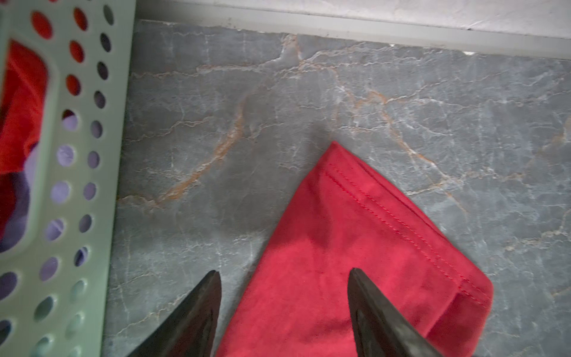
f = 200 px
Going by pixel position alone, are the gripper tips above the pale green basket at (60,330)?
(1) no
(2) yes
(2)

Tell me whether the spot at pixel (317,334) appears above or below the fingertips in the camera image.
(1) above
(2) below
(2)

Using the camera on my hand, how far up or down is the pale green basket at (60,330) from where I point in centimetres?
down by 1.3 centimeters

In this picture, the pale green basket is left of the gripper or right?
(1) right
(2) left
(2)

